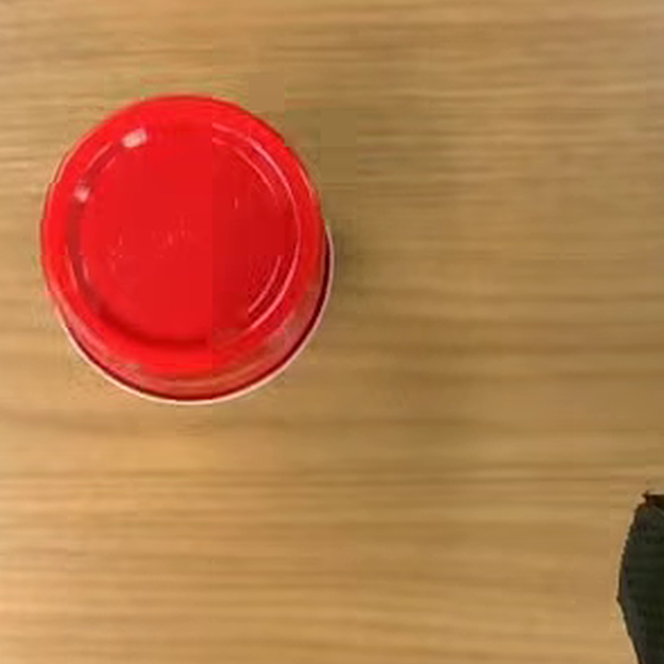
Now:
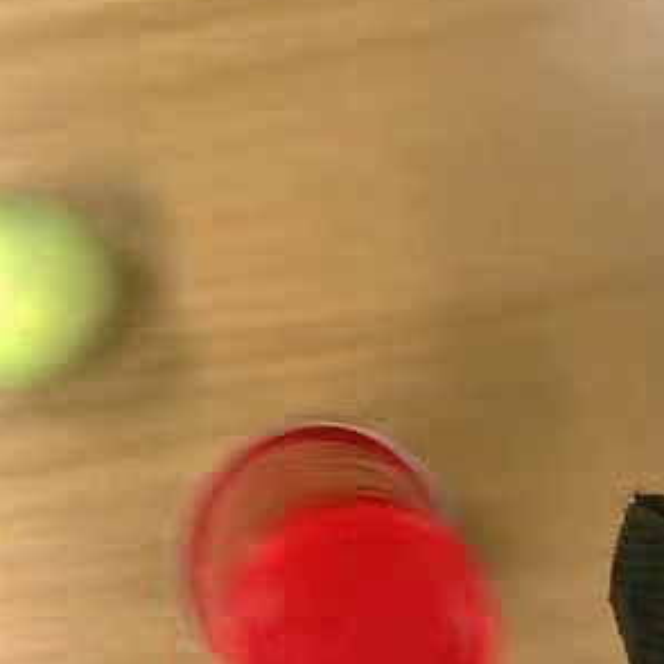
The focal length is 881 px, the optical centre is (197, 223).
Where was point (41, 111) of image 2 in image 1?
[210, 39]
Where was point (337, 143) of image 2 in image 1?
[531, 126]
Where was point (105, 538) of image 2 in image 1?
[227, 510]
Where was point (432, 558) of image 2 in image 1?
out of view
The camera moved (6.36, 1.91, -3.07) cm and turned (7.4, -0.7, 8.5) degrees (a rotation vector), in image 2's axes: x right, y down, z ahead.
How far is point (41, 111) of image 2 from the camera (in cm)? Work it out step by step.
Match in image 1: (210, 39)
Lens distortion: small
Without the rotation = (210, 39) rotated by (-7.4, 0.7, -8.5) degrees = (202, 154)
Shift in x = 202 − 41 = 161 px
Pixels from centre = 202 − 197 = 5 px
Depth = (focal length × move right − pixels from centre × move ahead) / shift = (881 × 6.36 − 5 × (-3.07)) / 161 = (5603.16 − (-15.35)) / 161 = 5618.51 / 161 = 34.9 cm
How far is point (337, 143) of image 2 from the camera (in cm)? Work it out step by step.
Match in image 1: (531, 126)
Lens distortion: small
Without the rotation = (531, 126) rotated by (-7.4, 0.7, -8.5) degrees = (531, 191)
Shift in x = 531 − 337 = 194 px
Pixels from centre = 531 − 197 = 334 px
Depth = (focal length × move right − pixels from centre × move ahead) / shift = (881 × 6.36 − 334 × (-3.07)) / 194 = (5603.16 − (-1025.38)) / 194 = 6628.54 / 194 = 34.2 cm
